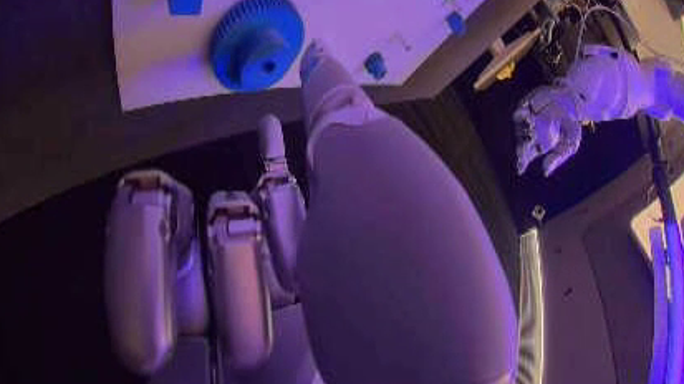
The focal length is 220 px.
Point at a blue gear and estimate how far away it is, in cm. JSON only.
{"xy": [260, 37], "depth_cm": 11.2}
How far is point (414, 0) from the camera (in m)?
0.184
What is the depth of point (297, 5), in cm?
12.5
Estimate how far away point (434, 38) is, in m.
0.286
